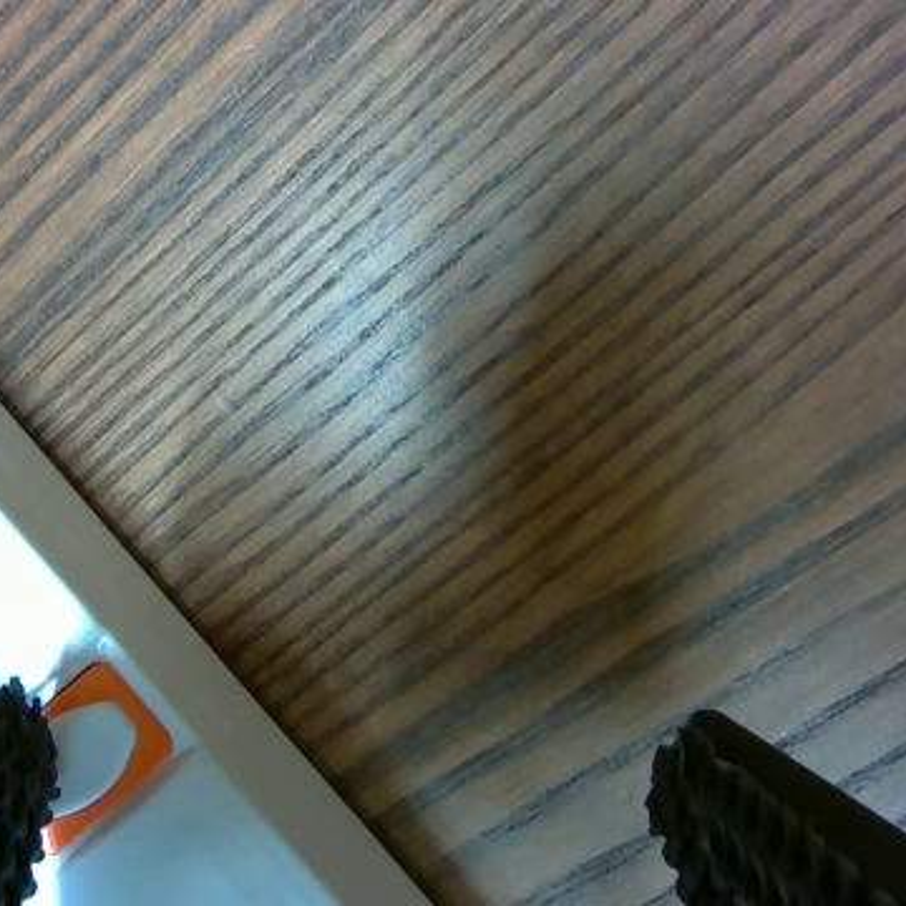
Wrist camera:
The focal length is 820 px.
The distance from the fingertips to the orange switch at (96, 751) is 39 mm.
